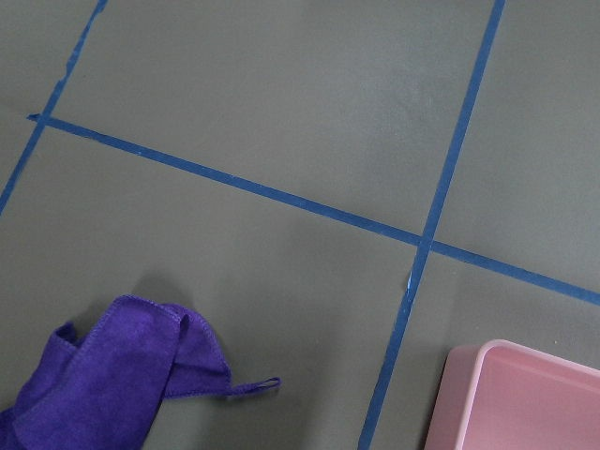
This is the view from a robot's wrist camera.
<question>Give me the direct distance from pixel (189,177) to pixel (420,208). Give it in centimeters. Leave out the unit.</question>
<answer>22.4</answer>
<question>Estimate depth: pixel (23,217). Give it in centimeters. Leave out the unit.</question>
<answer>42.9</answer>
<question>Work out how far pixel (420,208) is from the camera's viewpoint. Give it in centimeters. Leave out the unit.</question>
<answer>40.4</answer>
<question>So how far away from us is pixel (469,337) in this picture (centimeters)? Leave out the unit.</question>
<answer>37.8</answer>
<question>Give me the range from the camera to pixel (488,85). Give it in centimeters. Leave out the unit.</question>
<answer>42.5</answer>
